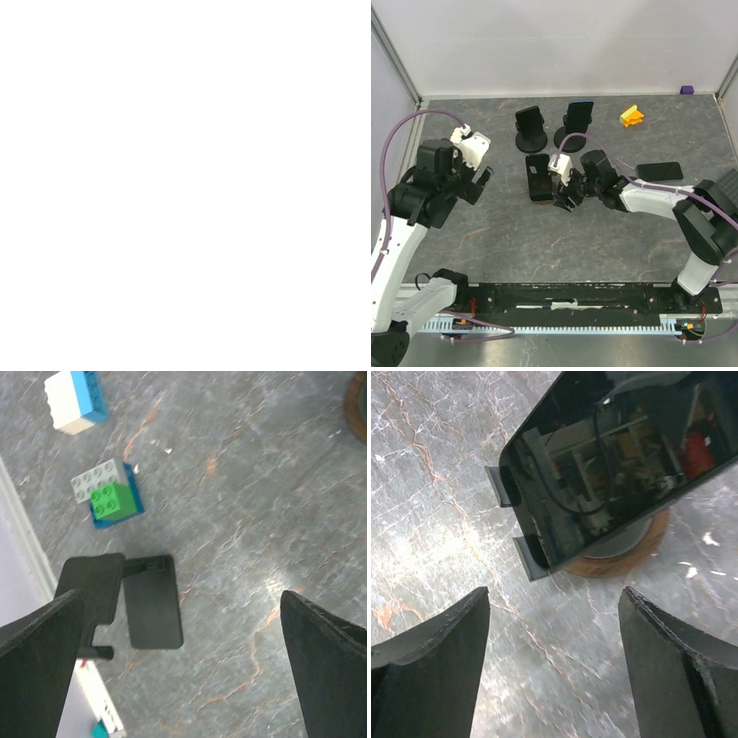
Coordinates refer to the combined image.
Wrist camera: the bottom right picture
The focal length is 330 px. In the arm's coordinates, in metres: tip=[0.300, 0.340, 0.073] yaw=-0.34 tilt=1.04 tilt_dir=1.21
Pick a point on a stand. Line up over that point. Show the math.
Stand: at (621, 553)
Where the gripper would land: (551, 596)
Gap right in the picture ≈ 0.043 m
Gap up in the picture ≈ 0.027 m
Picture right, in the arm's axes = (cos(yaw), sin(yaw)) = (cos(-0.34), sin(-0.34)) = (0.943, -0.333)
Picture up, in the arm's axes = (-sin(yaw), cos(yaw)) = (0.333, 0.943)
Move = gap right * picture right + gap up * picture up = 0.043 * (0.943, -0.333) + 0.027 * (0.333, 0.943) = (0.050, 0.011) m
Target = tip + move = (0.300, 0.340) + (0.050, 0.011) = (0.350, 0.351) m
Length of the move = sqrt(0.050^2 + 0.011^2) = 0.051 m
Lined up before moving (within 0.02 m)? 0.051 >= 0.02, so no
